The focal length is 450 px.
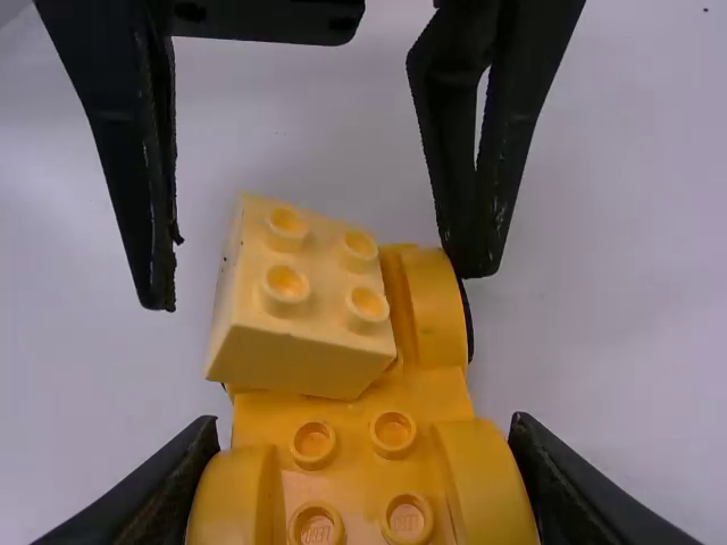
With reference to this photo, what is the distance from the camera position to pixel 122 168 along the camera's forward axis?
0.077 metres

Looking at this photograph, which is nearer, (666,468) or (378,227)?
(666,468)

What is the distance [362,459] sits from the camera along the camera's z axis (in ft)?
0.276

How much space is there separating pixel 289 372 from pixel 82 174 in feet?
0.605

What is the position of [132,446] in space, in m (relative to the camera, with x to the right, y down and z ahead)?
(-0.062, 0.045, 0.118)

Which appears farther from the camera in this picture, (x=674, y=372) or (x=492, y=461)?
(x=674, y=372)

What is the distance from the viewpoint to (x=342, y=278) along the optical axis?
0.092 metres

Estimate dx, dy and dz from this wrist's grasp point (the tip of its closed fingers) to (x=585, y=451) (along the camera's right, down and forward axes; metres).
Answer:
(0.052, 0.006, 0.010)

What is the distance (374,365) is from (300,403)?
0.020 meters

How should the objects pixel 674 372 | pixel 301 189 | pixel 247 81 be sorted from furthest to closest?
pixel 247 81 → pixel 301 189 → pixel 674 372

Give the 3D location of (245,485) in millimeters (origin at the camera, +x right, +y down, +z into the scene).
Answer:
(-20, 34, 73)

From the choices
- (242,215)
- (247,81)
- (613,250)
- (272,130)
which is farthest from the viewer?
(247,81)

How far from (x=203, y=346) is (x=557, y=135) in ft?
0.542

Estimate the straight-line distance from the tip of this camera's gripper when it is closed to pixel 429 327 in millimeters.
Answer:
28

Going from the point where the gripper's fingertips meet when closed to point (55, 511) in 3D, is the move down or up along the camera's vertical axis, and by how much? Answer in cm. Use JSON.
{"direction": "down", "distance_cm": 2.3}

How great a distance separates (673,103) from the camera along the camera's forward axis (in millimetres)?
198

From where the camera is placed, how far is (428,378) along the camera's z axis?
0.096 metres

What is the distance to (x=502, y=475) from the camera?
0.073 meters

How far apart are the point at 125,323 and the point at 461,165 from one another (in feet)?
0.385

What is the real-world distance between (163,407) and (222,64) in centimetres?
23.3

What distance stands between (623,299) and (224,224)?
0.141m

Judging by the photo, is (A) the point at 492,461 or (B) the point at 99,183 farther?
(B) the point at 99,183

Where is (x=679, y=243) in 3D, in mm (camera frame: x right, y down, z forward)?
(103, -11, 144)

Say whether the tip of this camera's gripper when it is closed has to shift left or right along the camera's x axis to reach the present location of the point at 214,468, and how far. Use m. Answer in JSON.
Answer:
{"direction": "left", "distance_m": 0.028}

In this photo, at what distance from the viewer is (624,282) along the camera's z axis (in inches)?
5.37

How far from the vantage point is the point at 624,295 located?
0.133 metres

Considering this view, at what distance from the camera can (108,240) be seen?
0.175 metres
